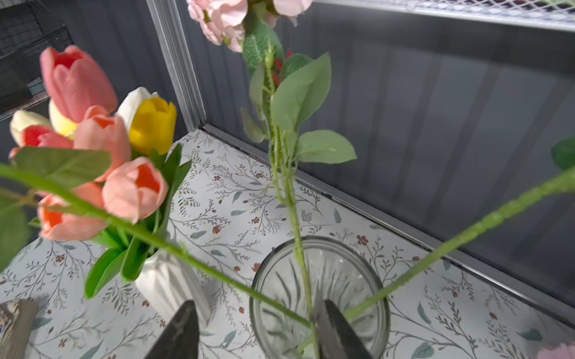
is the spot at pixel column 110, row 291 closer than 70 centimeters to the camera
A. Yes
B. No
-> A.
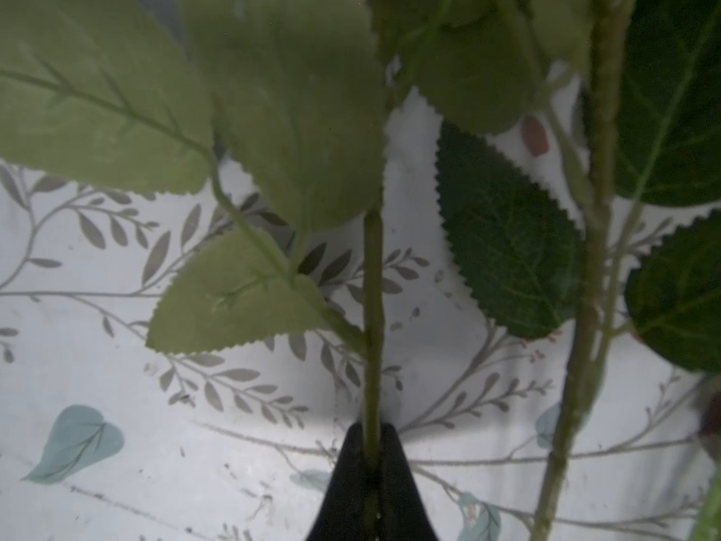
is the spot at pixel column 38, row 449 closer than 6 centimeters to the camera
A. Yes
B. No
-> B.
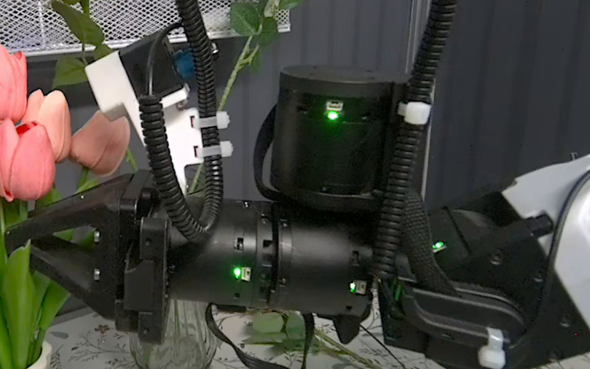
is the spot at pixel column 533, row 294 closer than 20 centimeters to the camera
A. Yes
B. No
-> B.
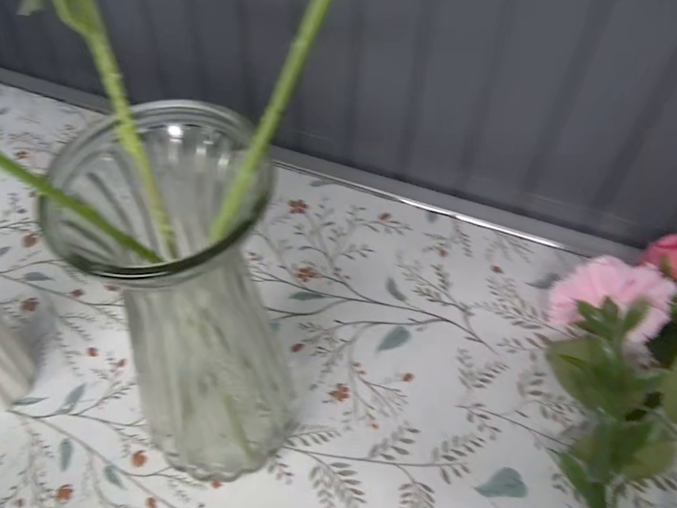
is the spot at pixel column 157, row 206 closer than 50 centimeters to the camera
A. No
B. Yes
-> B.
